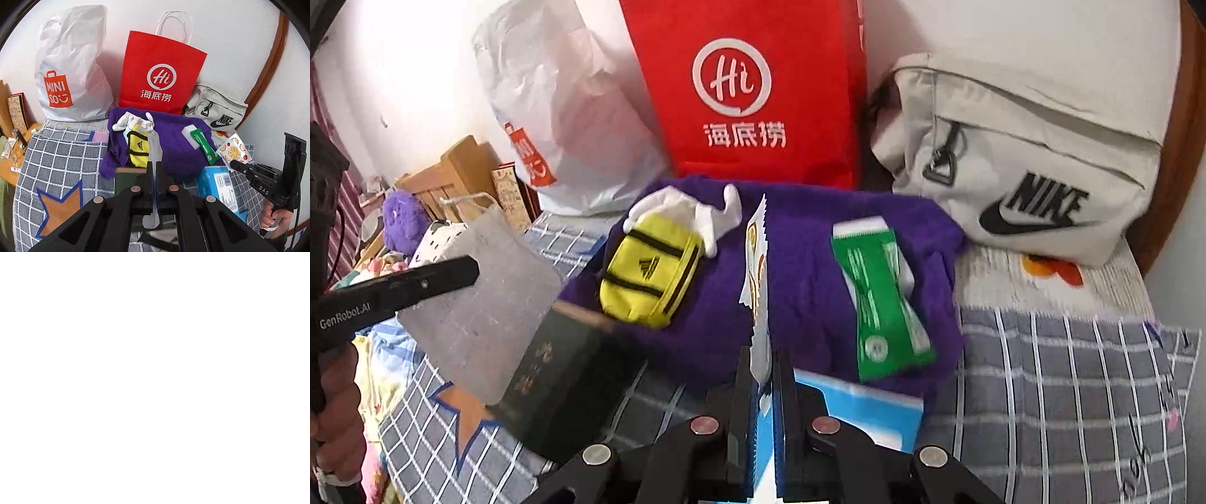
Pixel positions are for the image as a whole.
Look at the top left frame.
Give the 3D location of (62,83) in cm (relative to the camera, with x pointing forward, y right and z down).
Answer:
(18.9, -20.3, -11.4)

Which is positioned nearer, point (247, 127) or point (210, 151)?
point (210, 151)

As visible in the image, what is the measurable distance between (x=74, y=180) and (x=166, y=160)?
23.9 cm

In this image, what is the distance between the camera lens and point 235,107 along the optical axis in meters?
0.439

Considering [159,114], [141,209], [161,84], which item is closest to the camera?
[141,209]

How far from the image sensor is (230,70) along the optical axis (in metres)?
0.421

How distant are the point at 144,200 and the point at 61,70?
279mm

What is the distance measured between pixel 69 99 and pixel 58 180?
194 millimetres

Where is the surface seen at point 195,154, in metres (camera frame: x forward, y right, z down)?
(0.362, 0.136, 0.063)

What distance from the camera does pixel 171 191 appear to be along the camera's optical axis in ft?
0.235

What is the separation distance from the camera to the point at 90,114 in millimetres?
305

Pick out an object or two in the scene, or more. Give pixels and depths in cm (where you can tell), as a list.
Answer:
- purple towel (174,153): 33.8 cm
- wooden side table (20,158)
- yellow pouch (138,149): 27.9 cm
- white Miniso bag (72,77): 19.0 cm
- white glove (126,121): 31.9 cm
- red paper bag (161,75): 31.1 cm

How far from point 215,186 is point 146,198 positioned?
0.781 ft

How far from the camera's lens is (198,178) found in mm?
287

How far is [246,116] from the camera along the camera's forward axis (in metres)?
0.599

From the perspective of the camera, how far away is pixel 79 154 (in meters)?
0.256

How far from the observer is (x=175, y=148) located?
0.353m

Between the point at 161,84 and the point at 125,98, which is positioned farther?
the point at 125,98
